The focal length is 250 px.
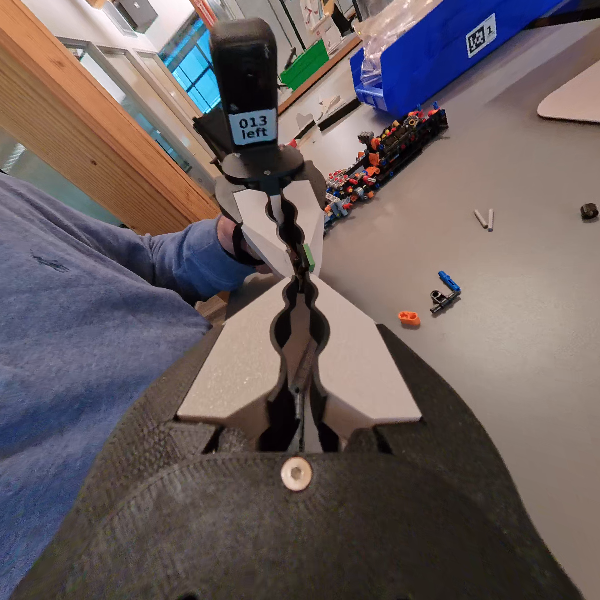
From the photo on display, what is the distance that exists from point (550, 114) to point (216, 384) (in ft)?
1.228

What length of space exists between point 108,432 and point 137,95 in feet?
16.012

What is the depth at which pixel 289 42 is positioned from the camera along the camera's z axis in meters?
4.568

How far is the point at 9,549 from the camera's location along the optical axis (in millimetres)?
130

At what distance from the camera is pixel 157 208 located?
67.5cm

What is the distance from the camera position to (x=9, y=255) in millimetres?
212

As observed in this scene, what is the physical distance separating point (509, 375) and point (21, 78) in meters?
0.888

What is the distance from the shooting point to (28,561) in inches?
5.14

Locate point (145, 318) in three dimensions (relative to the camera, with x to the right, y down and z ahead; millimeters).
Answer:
(-168, 20, 274)

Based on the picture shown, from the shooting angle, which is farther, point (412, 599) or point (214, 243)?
point (214, 243)

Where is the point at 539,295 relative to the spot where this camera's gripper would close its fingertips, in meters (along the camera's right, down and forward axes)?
(0.153, 0.012, 0.009)

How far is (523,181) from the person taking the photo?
0.221m

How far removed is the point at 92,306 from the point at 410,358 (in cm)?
27.6

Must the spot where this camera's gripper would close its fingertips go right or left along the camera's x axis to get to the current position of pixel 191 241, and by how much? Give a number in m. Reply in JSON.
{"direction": "left", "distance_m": 0.147}

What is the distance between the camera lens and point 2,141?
283.1 cm

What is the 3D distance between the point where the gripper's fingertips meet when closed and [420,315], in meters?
0.112

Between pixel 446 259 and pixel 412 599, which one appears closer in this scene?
pixel 412 599

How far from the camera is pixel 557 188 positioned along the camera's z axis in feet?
0.649

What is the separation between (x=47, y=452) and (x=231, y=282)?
24.7cm

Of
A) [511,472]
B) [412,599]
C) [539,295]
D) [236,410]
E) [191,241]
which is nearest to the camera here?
[412,599]

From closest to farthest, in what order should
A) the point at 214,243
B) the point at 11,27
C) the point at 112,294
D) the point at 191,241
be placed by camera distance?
the point at 112,294 → the point at 214,243 → the point at 191,241 → the point at 11,27

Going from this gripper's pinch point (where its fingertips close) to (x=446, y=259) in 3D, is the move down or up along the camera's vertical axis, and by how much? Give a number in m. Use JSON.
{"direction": "up", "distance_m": 0.021}

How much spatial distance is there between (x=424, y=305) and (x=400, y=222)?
0.401 feet

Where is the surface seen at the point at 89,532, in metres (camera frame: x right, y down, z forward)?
(-0.037, 0.041, 0.045)

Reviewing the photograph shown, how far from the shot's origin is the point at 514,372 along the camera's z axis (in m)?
0.146

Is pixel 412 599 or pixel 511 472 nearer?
pixel 412 599

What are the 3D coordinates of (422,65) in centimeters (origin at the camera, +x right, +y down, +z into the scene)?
(19.1, -36.7, 39.4)
